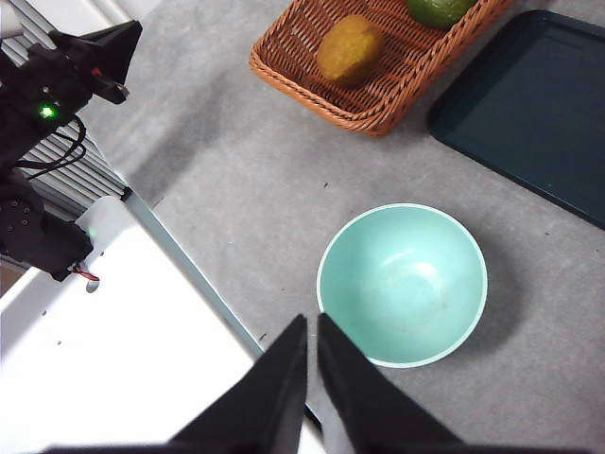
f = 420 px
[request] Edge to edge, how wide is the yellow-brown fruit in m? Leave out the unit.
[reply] 0.060
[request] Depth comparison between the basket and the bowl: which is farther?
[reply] basket
